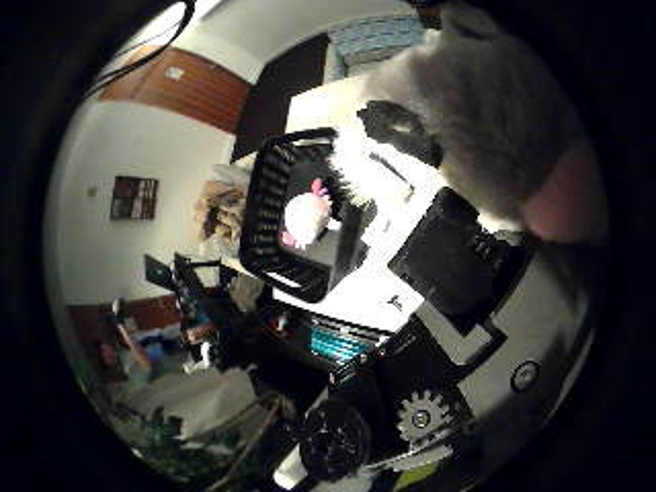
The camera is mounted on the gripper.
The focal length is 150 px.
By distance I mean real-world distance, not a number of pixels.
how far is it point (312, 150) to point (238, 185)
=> about 87.1 centimetres
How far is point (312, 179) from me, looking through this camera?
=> about 44.2 centimetres
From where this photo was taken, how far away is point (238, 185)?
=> about 99.6 centimetres
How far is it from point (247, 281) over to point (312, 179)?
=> about 114.2 centimetres
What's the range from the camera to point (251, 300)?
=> about 122.0 centimetres
